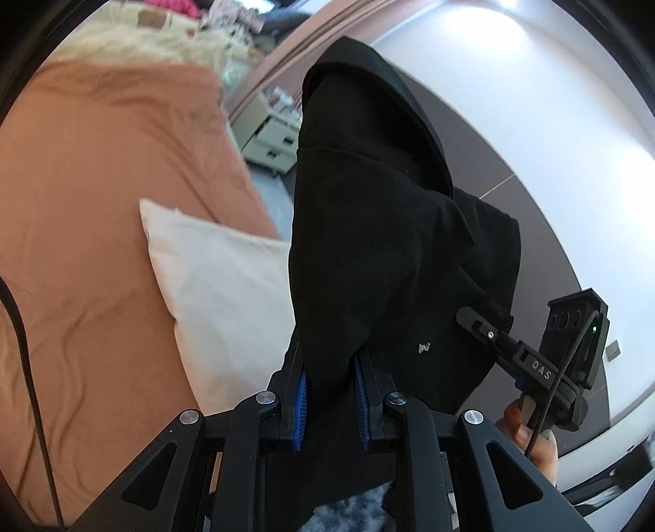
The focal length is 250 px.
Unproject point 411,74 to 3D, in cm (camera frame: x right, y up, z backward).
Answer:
(50.8, 127.0, -106.6)

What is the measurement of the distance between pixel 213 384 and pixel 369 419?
228 millimetres

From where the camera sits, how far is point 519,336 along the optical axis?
88.9 cm

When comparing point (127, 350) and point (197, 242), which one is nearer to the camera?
point (127, 350)

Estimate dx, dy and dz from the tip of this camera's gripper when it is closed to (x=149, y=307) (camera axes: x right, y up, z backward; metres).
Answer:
(-0.226, 0.005, -0.130)

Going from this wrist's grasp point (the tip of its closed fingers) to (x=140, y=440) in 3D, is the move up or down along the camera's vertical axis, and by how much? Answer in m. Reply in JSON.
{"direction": "down", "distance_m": 0.129}

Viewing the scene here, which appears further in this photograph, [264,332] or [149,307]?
[264,332]

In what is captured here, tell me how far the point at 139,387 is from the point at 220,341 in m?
0.118

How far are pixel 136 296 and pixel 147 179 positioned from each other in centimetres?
24.4

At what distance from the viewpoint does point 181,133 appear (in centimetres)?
45.4

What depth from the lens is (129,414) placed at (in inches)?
6.97

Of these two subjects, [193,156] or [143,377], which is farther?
[193,156]

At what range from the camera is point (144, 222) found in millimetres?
292

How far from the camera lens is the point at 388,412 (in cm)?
7.0

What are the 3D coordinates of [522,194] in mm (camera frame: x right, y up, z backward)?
(880, 404, -833)

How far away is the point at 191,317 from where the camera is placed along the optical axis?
0.260 meters

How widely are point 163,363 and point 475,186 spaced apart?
125.7 centimetres

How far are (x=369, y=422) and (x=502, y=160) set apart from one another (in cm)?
129.5

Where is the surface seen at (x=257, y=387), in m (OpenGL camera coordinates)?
(-0.084, -0.124, -0.278)

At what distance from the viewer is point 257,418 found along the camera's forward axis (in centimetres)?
6.4

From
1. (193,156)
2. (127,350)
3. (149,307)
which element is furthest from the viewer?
(193,156)

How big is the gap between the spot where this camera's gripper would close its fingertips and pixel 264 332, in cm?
22.2

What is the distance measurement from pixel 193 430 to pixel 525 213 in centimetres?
125.8

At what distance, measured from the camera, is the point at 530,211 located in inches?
32.35

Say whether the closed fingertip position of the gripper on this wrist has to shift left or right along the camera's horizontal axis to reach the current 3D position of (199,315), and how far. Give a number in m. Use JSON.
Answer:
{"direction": "left", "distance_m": 0.151}

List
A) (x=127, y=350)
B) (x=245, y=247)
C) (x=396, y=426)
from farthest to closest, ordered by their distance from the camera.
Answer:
(x=245, y=247) → (x=127, y=350) → (x=396, y=426)

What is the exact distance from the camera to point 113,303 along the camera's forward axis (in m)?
0.223
